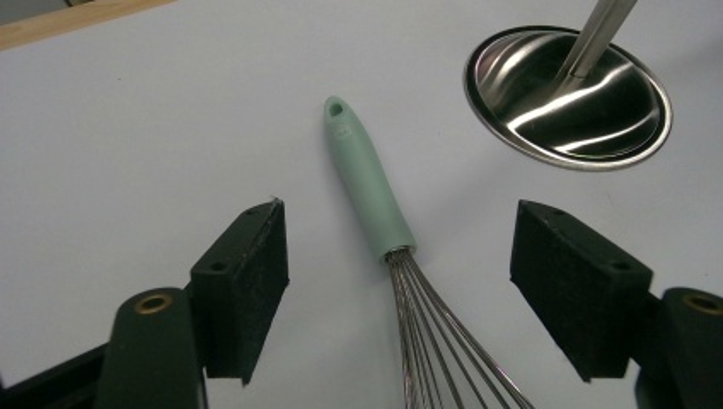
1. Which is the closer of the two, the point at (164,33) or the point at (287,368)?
the point at (287,368)
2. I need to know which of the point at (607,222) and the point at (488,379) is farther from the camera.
the point at (607,222)
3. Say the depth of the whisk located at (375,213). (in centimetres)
19.5 cm
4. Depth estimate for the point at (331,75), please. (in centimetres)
28.1 cm
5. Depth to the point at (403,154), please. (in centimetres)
24.4 cm
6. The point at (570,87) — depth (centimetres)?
26.3 cm
